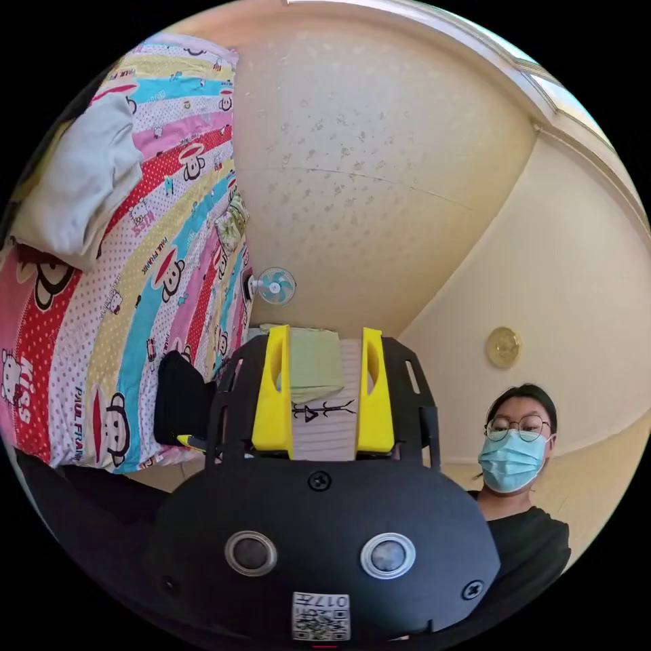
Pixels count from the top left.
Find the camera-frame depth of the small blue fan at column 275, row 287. Approximately 1.89 m.
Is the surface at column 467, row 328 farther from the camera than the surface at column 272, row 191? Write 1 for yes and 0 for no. 1
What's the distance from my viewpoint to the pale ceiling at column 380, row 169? Approximately 1.22 m.
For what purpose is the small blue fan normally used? Circulating air for cooling
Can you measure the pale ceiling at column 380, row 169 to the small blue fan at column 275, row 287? Approximately 1.49 m.
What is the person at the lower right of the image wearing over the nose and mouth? A light blue face mask
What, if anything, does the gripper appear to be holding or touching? A folded pale green item is visible between the yellow jaws, but it is unclear whether the gripper is touching it.
